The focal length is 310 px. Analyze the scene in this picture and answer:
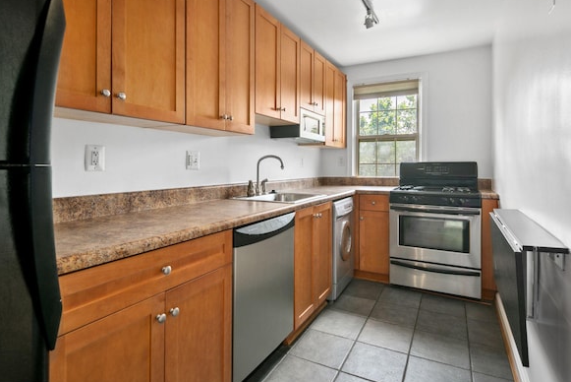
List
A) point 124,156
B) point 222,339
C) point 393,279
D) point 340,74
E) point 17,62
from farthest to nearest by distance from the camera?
point 340,74 > point 393,279 > point 124,156 > point 222,339 > point 17,62

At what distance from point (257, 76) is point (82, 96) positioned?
48.1 inches

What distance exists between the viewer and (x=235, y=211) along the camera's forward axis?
5.52 feet

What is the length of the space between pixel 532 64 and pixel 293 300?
5.82 ft

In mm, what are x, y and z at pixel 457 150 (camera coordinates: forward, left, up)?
(3381, -1939, 458)

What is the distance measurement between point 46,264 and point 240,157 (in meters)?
1.91

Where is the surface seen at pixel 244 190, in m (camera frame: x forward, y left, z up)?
(2.53, 0.34, 0.00)

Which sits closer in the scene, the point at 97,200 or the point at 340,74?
the point at 97,200

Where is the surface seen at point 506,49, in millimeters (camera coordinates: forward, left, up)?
(2122, -1565, 996)

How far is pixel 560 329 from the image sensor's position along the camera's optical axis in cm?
95

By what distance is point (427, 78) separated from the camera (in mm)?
3494

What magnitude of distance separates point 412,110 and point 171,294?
347 cm

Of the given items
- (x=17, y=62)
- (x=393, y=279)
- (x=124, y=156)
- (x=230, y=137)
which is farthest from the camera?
(x=393, y=279)

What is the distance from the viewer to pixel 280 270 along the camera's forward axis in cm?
178

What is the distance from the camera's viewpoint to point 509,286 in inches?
42.9

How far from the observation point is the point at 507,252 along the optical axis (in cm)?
107

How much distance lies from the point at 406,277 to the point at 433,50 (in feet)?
8.15

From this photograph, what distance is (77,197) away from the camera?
1.42 meters

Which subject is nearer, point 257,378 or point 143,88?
point 143,88

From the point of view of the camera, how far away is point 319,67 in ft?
10.3

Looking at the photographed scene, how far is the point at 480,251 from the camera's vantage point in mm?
2633

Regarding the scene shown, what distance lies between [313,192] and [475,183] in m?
1.65

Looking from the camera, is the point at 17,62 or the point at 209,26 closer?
the point at 17,62
